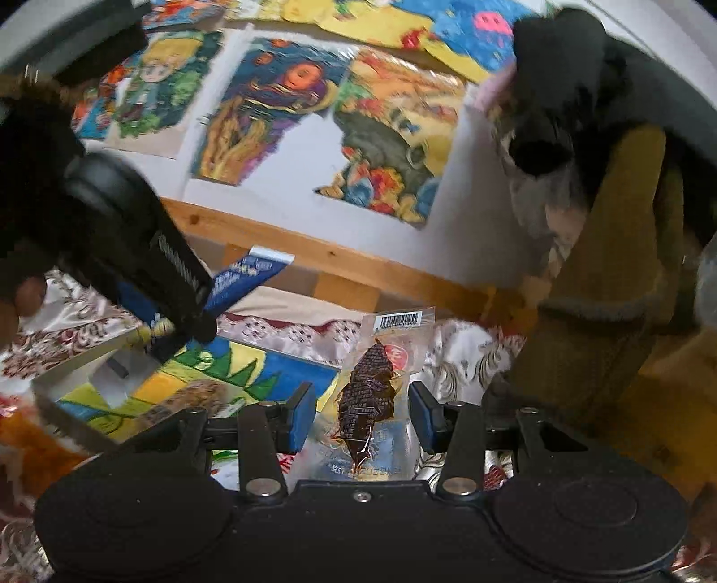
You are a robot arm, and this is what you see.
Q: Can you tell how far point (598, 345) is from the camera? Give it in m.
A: ~0.232 m.
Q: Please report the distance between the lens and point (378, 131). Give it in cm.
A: ~62.4 cm.
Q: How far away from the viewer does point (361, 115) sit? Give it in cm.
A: ~61.6 cm.
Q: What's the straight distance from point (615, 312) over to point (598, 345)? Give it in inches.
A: ~1.3 in.
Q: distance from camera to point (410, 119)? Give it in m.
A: ~0.620 m.
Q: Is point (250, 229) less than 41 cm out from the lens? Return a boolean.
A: False
